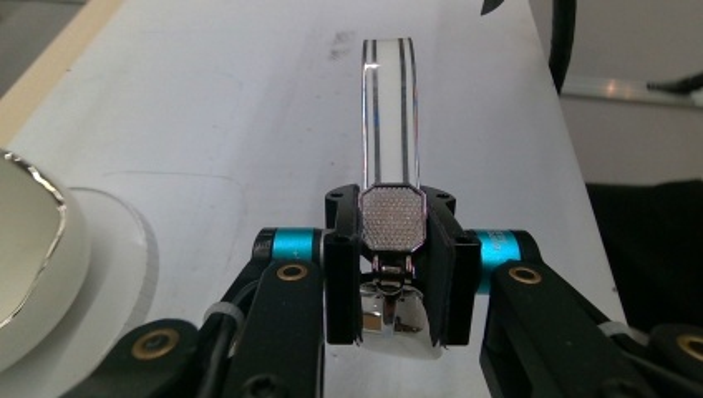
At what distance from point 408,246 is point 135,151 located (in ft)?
1.02

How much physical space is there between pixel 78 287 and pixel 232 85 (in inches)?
8.92

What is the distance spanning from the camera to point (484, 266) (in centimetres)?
7.5

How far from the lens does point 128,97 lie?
0.36 m

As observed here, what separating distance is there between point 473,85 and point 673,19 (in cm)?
149.4

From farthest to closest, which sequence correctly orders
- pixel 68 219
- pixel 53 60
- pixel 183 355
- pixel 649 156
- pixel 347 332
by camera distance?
pixel 649 156 > pixel 53 60 > pixel 68 219 > pixel 347 332 > pixel 183 355

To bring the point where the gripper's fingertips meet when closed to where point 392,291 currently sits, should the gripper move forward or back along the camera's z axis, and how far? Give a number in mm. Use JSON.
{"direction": "back", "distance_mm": 21}

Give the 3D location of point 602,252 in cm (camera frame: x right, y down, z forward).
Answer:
(17.6, 3.8, 25.0)

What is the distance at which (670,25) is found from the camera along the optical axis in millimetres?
1264

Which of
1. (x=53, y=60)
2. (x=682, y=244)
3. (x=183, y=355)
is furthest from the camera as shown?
(x=53, y=60)

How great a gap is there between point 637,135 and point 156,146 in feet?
4.07

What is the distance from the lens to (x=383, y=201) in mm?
95

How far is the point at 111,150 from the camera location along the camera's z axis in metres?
0.32

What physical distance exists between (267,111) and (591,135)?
105.7 centimetres

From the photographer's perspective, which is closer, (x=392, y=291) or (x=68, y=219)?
(x=392, y=291)

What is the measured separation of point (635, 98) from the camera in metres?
1.10

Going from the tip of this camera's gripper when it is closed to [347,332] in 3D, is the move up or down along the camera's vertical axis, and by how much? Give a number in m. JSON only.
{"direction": "down", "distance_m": 0.023}

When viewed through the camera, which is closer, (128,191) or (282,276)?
(282,276)

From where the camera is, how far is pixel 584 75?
45.42 inches

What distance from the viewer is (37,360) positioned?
8.45 inches

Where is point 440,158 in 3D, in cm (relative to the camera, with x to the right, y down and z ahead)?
(7.4, -3.4, 30.0)

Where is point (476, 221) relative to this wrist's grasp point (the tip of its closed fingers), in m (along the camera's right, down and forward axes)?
(0.083, 0.009, 0.154)

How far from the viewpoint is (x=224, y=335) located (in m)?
0.06

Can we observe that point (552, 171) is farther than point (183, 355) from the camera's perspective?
Yes

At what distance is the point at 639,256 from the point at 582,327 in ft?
1.30

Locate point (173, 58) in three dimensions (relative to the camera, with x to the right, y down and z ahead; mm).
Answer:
(-194, -153, 389)

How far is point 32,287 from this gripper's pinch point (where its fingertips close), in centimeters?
18.5
